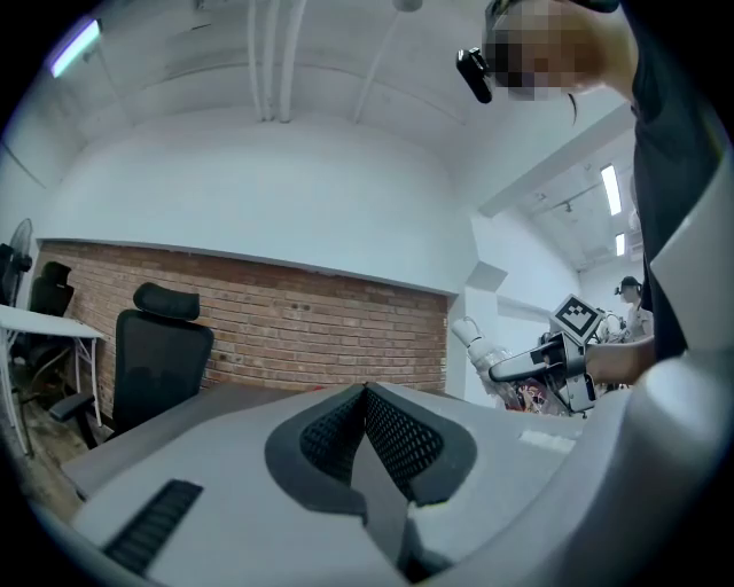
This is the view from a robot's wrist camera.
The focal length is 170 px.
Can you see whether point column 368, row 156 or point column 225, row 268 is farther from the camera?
point column 368, row 156
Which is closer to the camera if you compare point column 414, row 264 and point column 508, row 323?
point column 414, row 264
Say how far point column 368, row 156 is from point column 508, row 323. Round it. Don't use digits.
two hundred twenty-nine centimetres
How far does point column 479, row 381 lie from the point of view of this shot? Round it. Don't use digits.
one hundred ten centimetres
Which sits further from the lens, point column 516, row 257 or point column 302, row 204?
point column 516, row 257
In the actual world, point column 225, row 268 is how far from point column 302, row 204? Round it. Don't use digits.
sixty-six centimetres
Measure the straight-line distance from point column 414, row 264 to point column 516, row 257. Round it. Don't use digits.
one hundred seventy-two centimetres
